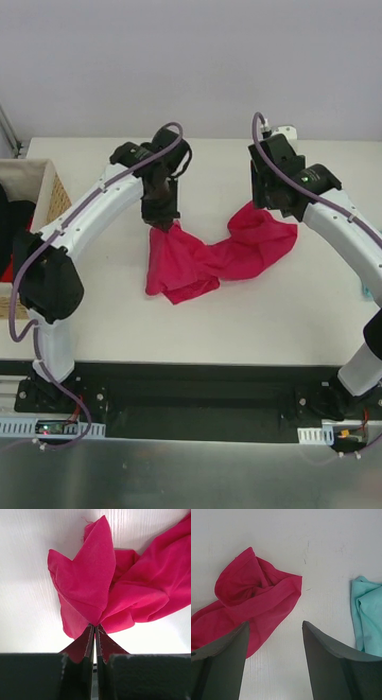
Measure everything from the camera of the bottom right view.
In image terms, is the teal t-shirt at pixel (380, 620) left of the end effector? no
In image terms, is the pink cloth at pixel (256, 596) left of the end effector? yes
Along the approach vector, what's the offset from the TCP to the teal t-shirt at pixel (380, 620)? 12.4 cm
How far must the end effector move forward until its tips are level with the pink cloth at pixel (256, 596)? 14.0 cm
